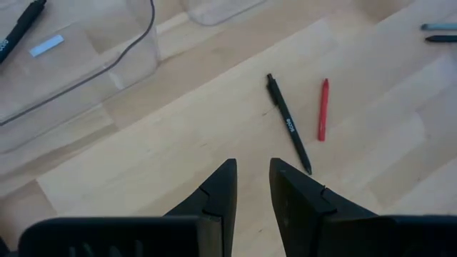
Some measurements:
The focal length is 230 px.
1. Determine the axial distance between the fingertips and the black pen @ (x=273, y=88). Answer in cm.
21 centimeters
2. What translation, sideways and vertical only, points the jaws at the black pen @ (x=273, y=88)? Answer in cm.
right 5 centimeters, up 0 centimeters
